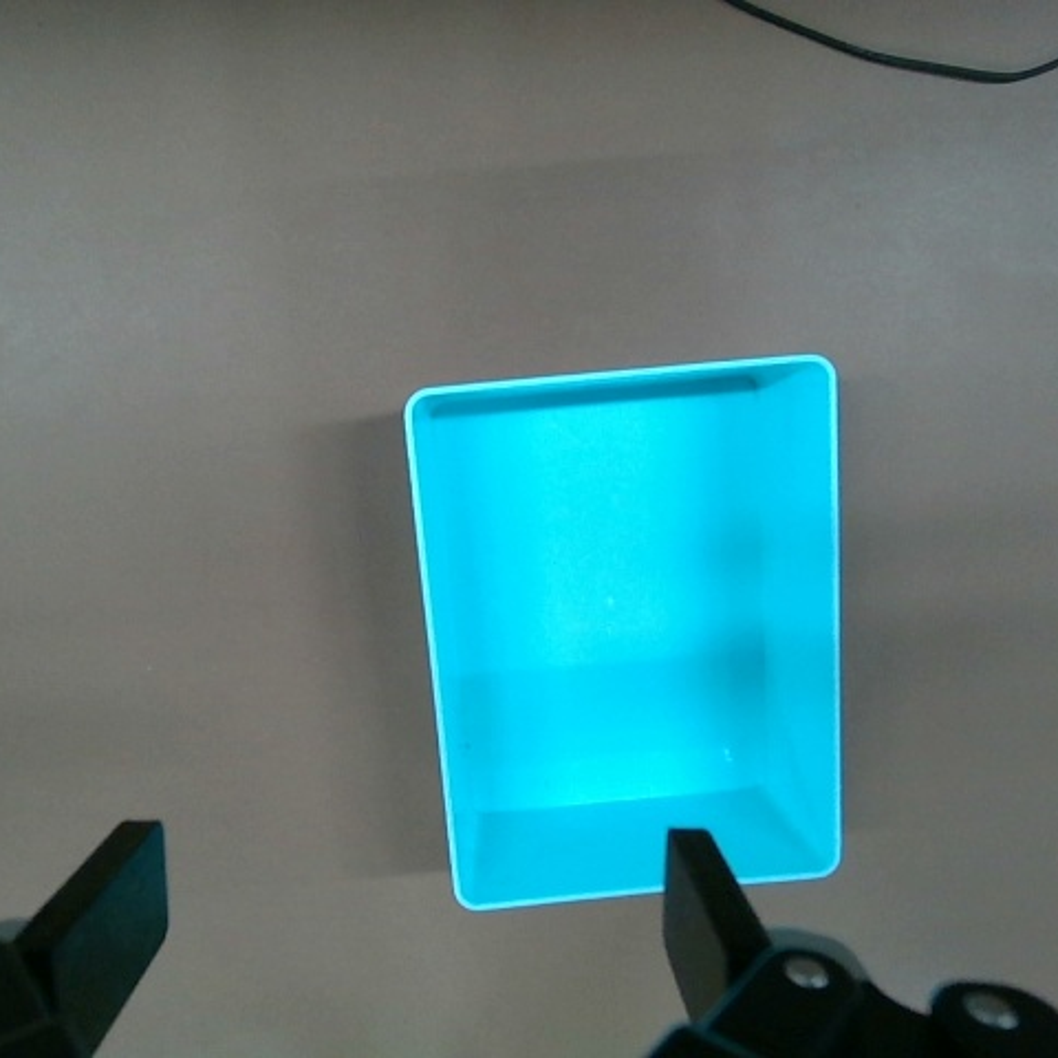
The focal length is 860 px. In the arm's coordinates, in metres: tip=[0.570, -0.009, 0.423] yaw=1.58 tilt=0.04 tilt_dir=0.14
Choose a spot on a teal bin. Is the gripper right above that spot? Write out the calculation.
Teal bin: pixel (629, 527)
Spot straight below the gripper: (454, 524)
Error right in the picture ≈ 0.121 m
Error up in the picture ≈ -0.005 m
Picture right, in the arm's axes = (cos(yaw), sin(yaw)) = (cos(1.58), sin(1.58)) = (-0.009, 1.000)
Picture up, in the arm's axes = (-sin(yaw), cos(yaw)) = (-1.000, -0.009)
Move = error right * picture right + error up * picture up = 0.121 * (-0.009, 1.000) + (-0.005) * (-1.000, -0.009) = (0.004, 0.121) m
Target = tip + move = (0.570, -0.009) + (0.004, 0.121) = (0.574, 0.112) m
Length of the move = sqrt(0.004^2 + 0.121^2) = 0.121 m
Lined up (within 0.02 m)? 0.121 >= 0.02, so no
